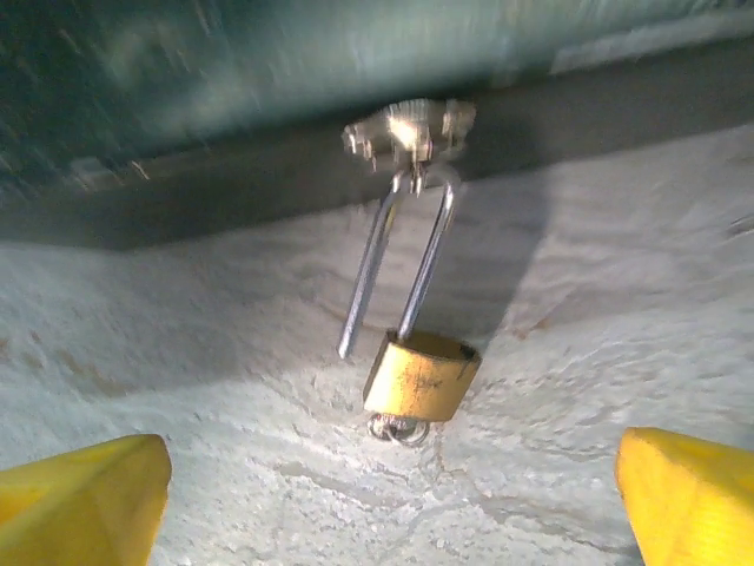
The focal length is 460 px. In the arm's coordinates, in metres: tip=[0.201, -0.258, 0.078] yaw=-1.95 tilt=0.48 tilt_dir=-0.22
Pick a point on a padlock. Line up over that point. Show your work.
Padlock: at (420, 375)
Where the gripper would land: (402, 404)
Offset right in the image ≈ 0.005 m
Offset up in the image ≈ 0.009 m
Image right, in the arm's axes = (cos(yaw), sin(yaw)) = (cos(-1.95), sin(-1.95)) = (-0.370, -0.929)
Image up, in the arm's axes = (-sin(yaw), cos(yaw)) = (0.929, -0.370)
Move = offset right × image right + offset up × image up = 0.005 × (-0.370, -0.929) + 0.009 × (0.929, -0.370) = (0.007, -0.008) m
New position = tip + move = (0.201, -0.258) + (0.007, -0.008) = (0.208, -0.266) m
Distance to move = √(0.007² + (-0.008)²) = 0.011 m
Already lined up (within 0.02 m)? 0.011 < 0.02, so yes
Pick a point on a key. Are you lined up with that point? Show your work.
Key: at (397, 428)
Where the gripper would land: (402, 404)
Offset right in the image ≈ -0.003 m
Offset up in the image ≈ -0.012 m
Image right, in the arm's axes = (cos(yaw), sin(yaw)) = (cos(-1.95), sin(-1.95)) = (-0.370, -0.929)
Image up, in the arm's axes = (-sin(yaw), cos(yaw)) = (0.929, -0.370)
Move = offset right × image right + offset up × image up = -0.003 × (-0.370, -0.929) + (-0.012) × (0.929, -0.370) = (-0.010, 0.007) m
New position = tip + move = (0.201, -0.258) + (-0.010, 0.007) = (0.191, -0.251) m
Distance to move = √((-0.010)² + 0.007²) = 0.012 m
Lined up (within 0.02 m)? 0.012 < 0.02, so yes
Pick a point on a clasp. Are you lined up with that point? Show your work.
Clasp: at (407, 127)
Where the gripper would land: (402, 404)
Offset right in the image ≈ 0.004 m
Offset up in the image ≈ 0.062 m
Image right, in the arm's axes = (cos(yaw), sin(yaw)) = (cos(-1.95), sin(-1.95)) = (-0.370, -0.929)
Image up, in the arm's axes = (-sin(yaw), cos(yaw)) = (0.929, -0.370)
Move = offset right × image right + offset up × image up = 0.004 × (-0.370, -0.929) + 0.062 × (0.929, -0.370) = (0.056, -0.027) m
New position = tip + move = (0.201, -0.258) + (0.056, -0.027) = (0.257, -0.285) m
Distance to move = √(0.056² + (-0.027)²) = 0.062 m
Lined up (within 0.02 m)? 0.062 ≥ 0.02, so no
